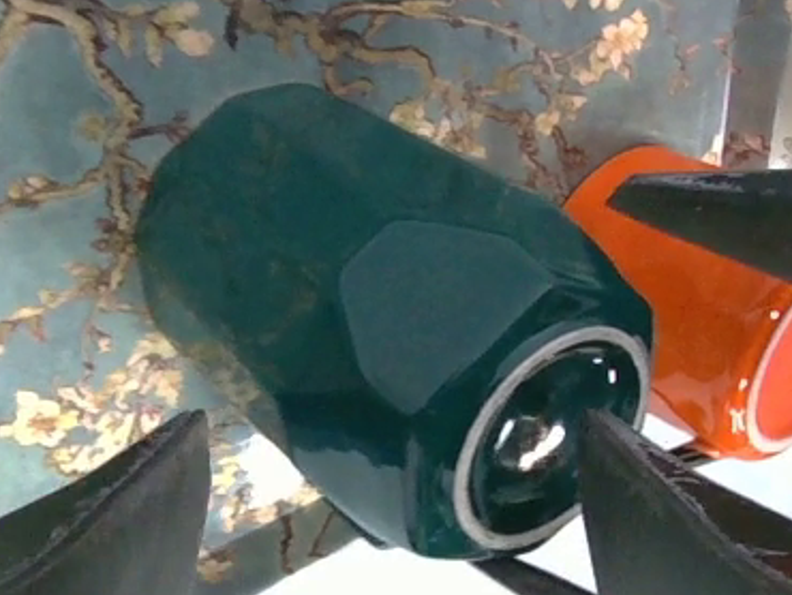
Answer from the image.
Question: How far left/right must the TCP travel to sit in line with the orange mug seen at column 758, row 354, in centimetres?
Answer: Right: 10.5 centimetres

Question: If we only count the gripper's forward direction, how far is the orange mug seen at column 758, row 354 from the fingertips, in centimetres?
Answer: 6.5 centimetres

